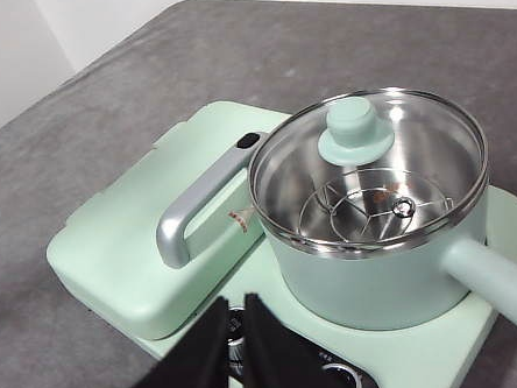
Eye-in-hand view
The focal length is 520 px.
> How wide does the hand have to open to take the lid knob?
Close to 1.6 inches.
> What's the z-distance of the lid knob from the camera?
12.8 inches.
